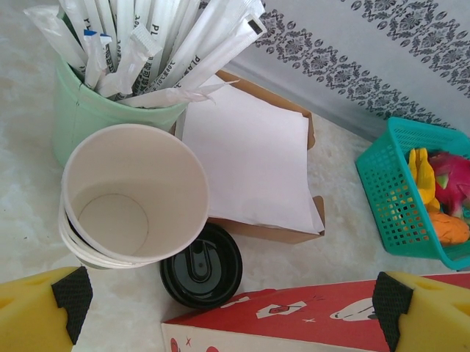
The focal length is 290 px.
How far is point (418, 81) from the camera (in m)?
0.54
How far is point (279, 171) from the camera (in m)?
0.40
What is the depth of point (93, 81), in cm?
16.9
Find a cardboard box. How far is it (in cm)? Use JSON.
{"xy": [325, 318], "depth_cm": 17.2}
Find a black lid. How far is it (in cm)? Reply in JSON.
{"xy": [201, 276], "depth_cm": 31.3}
